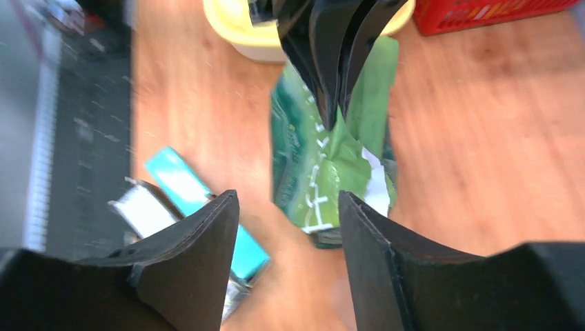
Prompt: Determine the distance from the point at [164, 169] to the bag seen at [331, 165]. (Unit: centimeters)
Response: 23.7 centimeters

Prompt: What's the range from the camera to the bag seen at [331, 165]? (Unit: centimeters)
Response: 21.5 centimeters, roughly.

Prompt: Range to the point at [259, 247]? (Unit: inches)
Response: Maybe 13.3 inches.

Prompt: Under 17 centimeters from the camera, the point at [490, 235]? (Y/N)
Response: N

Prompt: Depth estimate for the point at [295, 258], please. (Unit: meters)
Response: It's 0.378 meters away.

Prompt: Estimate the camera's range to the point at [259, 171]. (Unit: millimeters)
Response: That's 412 millimeters.

